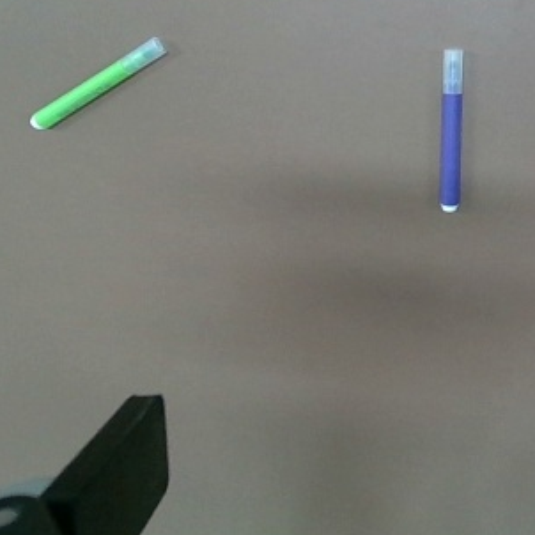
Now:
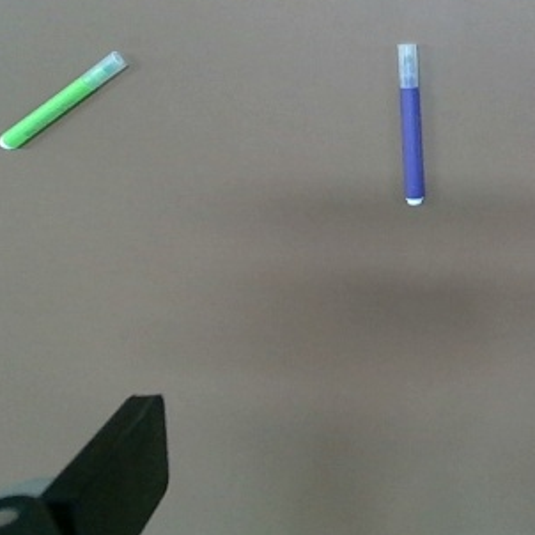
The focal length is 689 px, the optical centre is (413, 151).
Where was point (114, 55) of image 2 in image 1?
[154, 41]
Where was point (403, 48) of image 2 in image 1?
[449, 54]
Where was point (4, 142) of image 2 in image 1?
[35, 122]
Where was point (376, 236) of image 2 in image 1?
[408, 240]
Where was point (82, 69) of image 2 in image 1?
[120, 53]
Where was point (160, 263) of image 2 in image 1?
[186, 253]
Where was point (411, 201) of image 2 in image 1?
[446, 207]
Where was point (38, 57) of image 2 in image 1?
[76, 38]
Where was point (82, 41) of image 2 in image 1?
[122, 25]
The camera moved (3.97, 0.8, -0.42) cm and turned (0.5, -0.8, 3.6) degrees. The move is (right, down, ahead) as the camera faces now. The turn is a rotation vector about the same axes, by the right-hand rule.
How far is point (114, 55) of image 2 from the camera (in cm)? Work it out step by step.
In image 1: (154, 41)
Lens distortion: small
Without the rotation = (154, 41) rotated by (-0.5, 0.8, -3.6) degrees = (159, 64)
Shift in x = 159 - 114 = 45 px
Pixels from centre = 159 - 413 = -254 px
Depth = (focal length × move right - pixels from centre × move ahead) / shift = (689 × 3.97 - (-254) × (-0.42)) / 45 = (2735.33 - 106.68) / 45 = 2628.65 / 45 = 58.4 cm
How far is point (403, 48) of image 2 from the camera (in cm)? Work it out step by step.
In image 1: (449, 54)
Lens distortion: small
Without the rotation = (449, 54) rotated by (-0.5, 0.8, -3.6) degrees = (453, 58)
Shift in x = 453 - 403 = 50 px
Pixels from centre = 453 - 413 = 40 px
Depth = (focal length × move right - pixels from centre × move ahead) / shift = (689 × 3.97 - 40 × (-0.42)) / 50 = (2735.33 - (-16.8)) / 50 = 2752.13 / 50 = 55.0 cm
